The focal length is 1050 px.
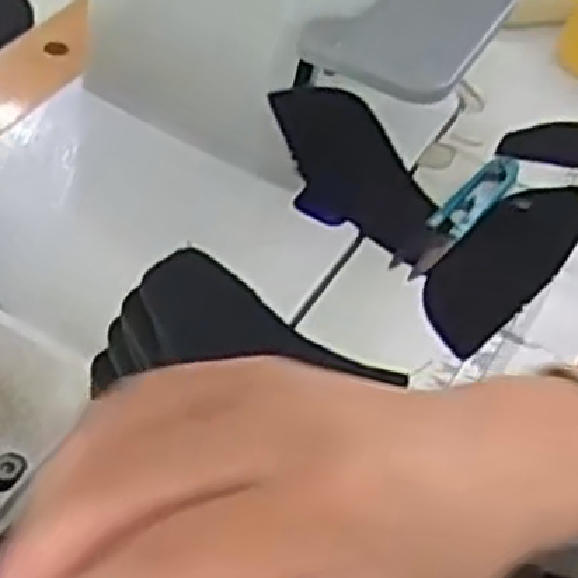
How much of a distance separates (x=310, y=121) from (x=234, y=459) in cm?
32.6

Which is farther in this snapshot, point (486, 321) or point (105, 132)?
point (105, 132)

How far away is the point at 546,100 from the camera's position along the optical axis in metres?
0.631

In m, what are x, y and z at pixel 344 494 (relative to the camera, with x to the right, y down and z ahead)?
(0.011, 0.042, 0.216)

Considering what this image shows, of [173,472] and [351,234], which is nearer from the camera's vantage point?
[173,472]

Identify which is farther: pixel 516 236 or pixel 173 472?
pixel 516 236

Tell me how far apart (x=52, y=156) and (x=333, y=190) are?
14.4cm

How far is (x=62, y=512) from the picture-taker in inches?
8.70

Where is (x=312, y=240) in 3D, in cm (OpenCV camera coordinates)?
(1.1, -2.4, 53.0)

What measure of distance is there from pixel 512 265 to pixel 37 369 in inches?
9.22

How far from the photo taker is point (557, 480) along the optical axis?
265mm

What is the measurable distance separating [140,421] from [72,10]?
403mm

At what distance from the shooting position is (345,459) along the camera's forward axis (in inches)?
8.80

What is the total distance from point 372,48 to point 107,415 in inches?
11.20

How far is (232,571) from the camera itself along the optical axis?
0.685 feet

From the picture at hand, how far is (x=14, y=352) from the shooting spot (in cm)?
42.0

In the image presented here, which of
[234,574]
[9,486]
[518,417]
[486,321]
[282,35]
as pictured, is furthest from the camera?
[282,35]

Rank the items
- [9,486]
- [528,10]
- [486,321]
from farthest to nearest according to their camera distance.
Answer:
1. [528,10]
2. [486,321]
3. [9,486]

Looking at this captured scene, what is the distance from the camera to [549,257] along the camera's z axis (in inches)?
20.61

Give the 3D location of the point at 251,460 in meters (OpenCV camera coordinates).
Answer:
(-0.008, 0.037, 0.222)

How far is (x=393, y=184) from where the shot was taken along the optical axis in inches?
21.57

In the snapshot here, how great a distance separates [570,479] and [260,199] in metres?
0.298

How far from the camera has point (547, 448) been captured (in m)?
0.265
